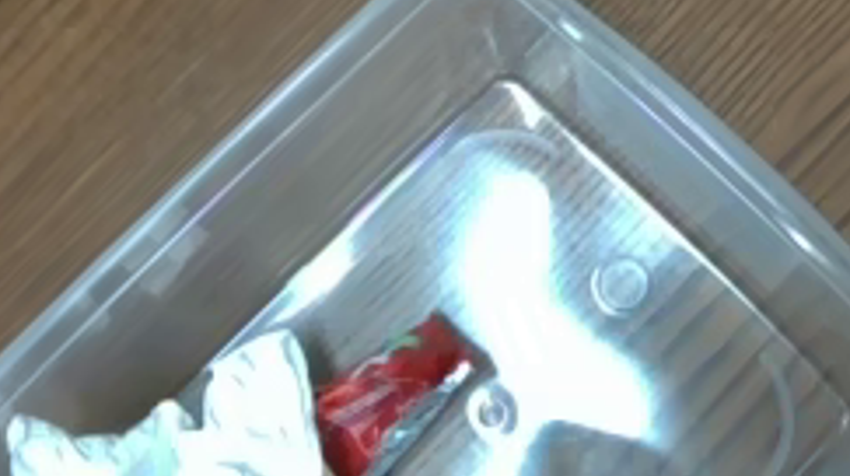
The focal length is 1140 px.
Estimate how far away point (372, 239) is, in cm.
39.3
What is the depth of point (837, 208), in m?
0.366
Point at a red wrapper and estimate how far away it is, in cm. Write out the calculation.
Location: (386, 397)
Endpoints: (325, 458), (454, 329)
Apparent size = sqrt((454 - 325)^2 + (458 - 329)^2) = 182 px
Physical size ≈ 5.5 cm
Distance from the camera = focal length * physical size / apparent size = 1140 * 5.5 / 182 = 34.5 cm
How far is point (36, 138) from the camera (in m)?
0.431
